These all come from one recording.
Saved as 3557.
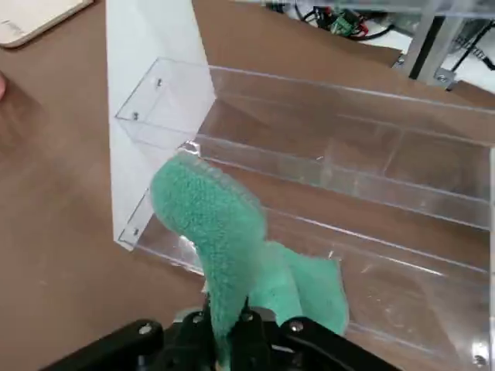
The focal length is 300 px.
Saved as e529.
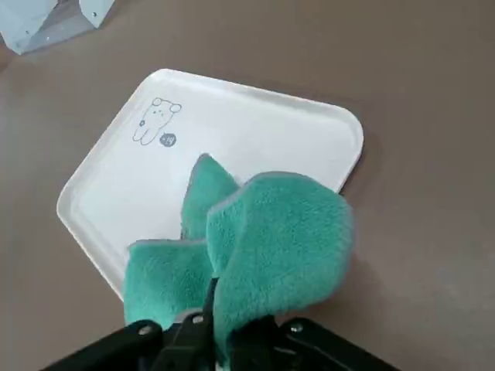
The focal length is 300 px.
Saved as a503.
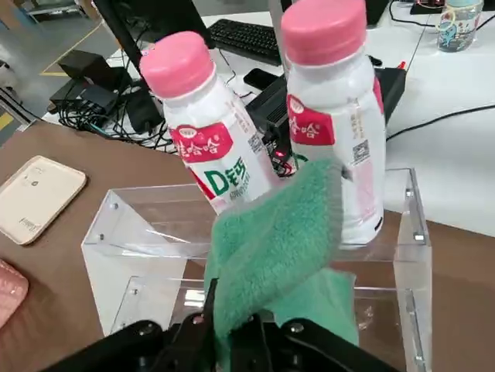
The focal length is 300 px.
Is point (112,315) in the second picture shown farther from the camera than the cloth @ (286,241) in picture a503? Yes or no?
yes
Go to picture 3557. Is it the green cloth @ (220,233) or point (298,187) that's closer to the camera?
the green cloth @ (220,233)
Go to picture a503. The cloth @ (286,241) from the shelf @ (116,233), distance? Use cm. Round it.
roughly 33 cm
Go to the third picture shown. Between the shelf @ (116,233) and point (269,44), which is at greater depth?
point (269,44)
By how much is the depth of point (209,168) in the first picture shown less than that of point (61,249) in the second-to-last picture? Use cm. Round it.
20 cm
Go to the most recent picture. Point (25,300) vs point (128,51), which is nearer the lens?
point (25,300)
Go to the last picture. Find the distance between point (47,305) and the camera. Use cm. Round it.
roughly 57 cm
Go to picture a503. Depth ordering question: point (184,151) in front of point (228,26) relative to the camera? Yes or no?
yes
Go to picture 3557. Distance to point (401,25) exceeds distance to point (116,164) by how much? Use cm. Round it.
roughly 19 cm
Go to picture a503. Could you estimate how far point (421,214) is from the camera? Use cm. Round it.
roughly 24 cm
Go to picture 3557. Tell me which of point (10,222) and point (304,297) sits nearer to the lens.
point (304,297)
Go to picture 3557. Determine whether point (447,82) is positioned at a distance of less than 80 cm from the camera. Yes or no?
yes
